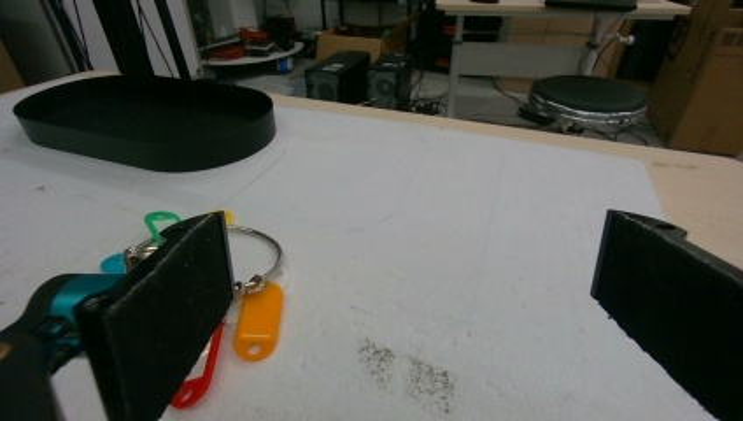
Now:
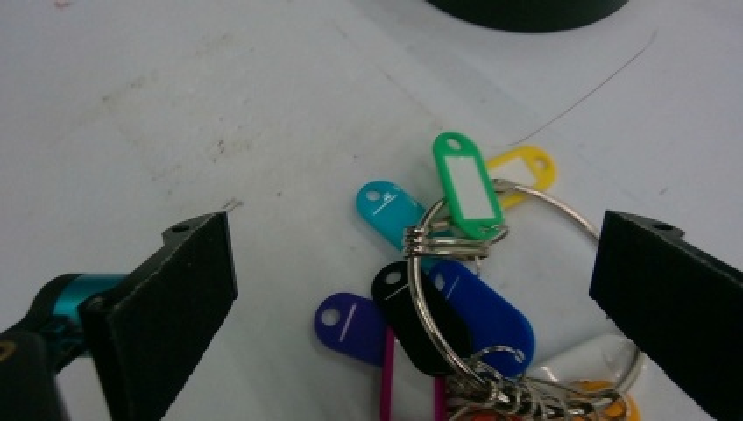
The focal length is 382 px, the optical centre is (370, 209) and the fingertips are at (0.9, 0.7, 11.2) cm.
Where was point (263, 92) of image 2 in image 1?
[22, 241]
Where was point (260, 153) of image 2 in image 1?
[20, 272]
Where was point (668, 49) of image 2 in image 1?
[291, 156]
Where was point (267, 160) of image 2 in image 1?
[27, 273]
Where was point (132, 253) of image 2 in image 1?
out of view
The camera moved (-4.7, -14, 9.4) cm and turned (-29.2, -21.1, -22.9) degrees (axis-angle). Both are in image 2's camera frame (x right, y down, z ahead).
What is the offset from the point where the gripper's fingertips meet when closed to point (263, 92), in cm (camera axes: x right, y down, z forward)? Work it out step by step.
Same point in image 1: (22, 241)
Lens distortion: small
Without the rotation = (22, 241) rotated by (29.2, 21.1, 22.9) degrees = (237, -54)
Disparity in y = -54 - 92 = -146 px
Pixels from centre = -54 - 209 = -263 px
Depth = (focal length · move down - pixels from centre · move ahead) / disparity = (382 · (-14) - (-263) · 9.4) / (-146) = (-5348 - (-2472.2)) / (-146) = -2875.8 / (-146) = 19.7 cm
Right of the camera = (x - centre x) · depth / focal length = (263 - 370) · 19.7 / 382 = -5.5 cm
Down from the camera = (y - centre y) · depth / focal length = (92 - 209) · 19.7 / 382 = -6.0 cm
From the fingertips = (right, down, depth) - fingertips = (-5.5, -6.0, 19.7) - (0.9, 0.7, 11.2) = (-6.4, -6.7, 8.5) cm
Between the fingers? no
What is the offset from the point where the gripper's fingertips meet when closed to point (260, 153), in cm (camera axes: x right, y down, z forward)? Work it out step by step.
Same point in image 1: (20, 272)
Lens distortion: small
Without the rotation = (20, 272) rotated by (29.2, 21.1, 22.9) degrees = (233, -22)
Disparity in y = -22 - 153 = -175 px
Pixels from centre = -22 - 209 = -231 px
Depth = (focal length · move down - pixels from centre · move ahead) / disparity = (382 · (-14) - (-231) · 9.4) / (-175) = (-5348 - (-2171.4)) / (-175) = -3176.6 / (-175) = 18.2 cm
Right of the camera = (x - centre x) · depth / focal length = (260 - 370) · 18.2 / 382 = -5.2 cm
Down from the camera = (y - centre y) · depth / focal length = (153 - 209) · 18.2 / 382 = -2.7 cm
From the fingertips = (right, down, depth) - fingertips = (-5.2, -2.7, 18.2) - (0.9, 0.7, 11.2) = (-6.1, -3.4, 7.0) cm
Between the fingers? no
